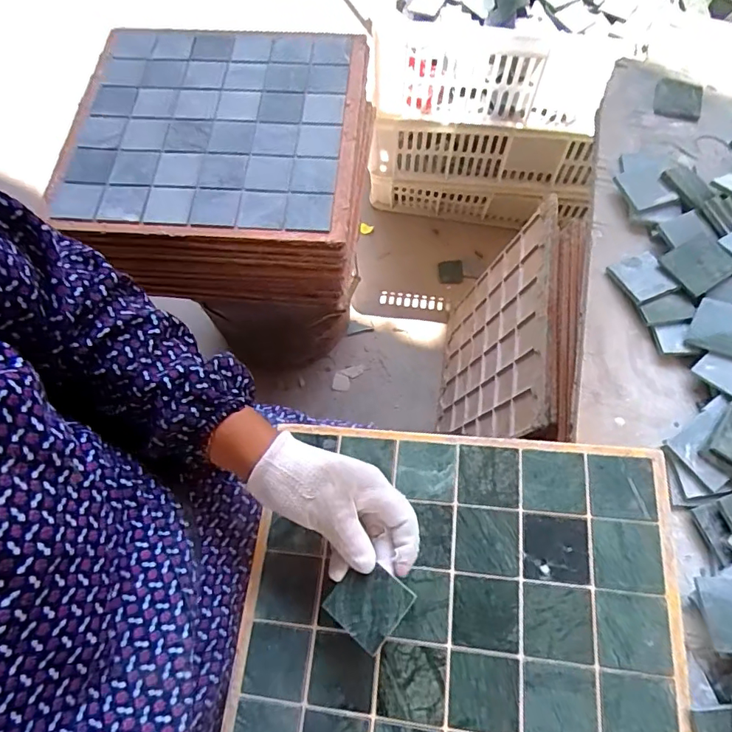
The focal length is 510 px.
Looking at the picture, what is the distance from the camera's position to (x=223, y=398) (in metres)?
0.365

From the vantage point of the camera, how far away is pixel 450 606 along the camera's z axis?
1.288ft

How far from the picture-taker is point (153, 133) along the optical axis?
1.892ft

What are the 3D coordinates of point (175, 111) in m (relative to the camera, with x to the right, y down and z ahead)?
(-0.220, -0.295, 0.584)

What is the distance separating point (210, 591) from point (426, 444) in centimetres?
21.1

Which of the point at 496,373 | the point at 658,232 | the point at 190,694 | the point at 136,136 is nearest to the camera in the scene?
the point at 190,694

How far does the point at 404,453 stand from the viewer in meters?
0.452

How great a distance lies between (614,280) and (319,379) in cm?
62.1

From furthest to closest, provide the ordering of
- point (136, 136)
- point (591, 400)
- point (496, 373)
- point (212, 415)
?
point (496, 373) → point (136, 136) → point (591, 400) → point (212, 415)

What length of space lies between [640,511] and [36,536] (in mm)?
411

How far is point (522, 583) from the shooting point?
0.395 metres

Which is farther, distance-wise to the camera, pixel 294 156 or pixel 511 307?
pixel 511 307

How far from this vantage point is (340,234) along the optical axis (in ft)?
1.779

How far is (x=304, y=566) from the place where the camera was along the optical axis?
0.424 metres

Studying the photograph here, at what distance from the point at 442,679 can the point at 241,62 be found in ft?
2.210

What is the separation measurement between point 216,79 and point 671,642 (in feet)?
2.320

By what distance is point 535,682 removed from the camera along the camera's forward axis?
366mm

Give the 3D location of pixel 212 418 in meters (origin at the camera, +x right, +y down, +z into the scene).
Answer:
(-0.110, 0.038, 0.362)

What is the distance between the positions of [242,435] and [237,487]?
3.63 inches

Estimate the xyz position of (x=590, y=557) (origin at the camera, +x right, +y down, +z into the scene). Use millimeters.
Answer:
(176, 150, 395)

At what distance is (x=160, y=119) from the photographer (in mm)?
581

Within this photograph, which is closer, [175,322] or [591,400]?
[175,322]

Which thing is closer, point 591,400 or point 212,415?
point 212,415
